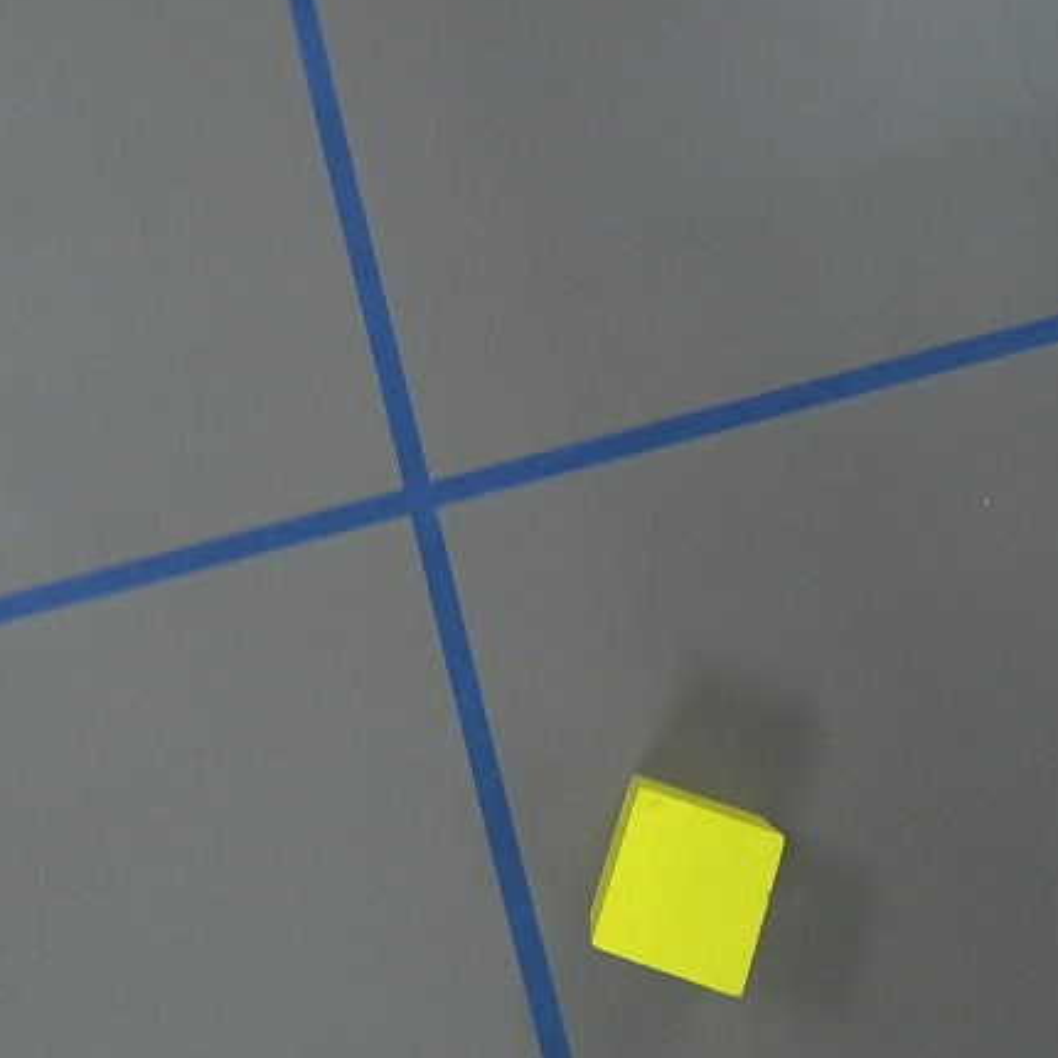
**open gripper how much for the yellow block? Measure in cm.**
Somewhere near 5.2 centimetres.

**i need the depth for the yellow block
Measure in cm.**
The camera is 36.9 centimetres from the yellow block.

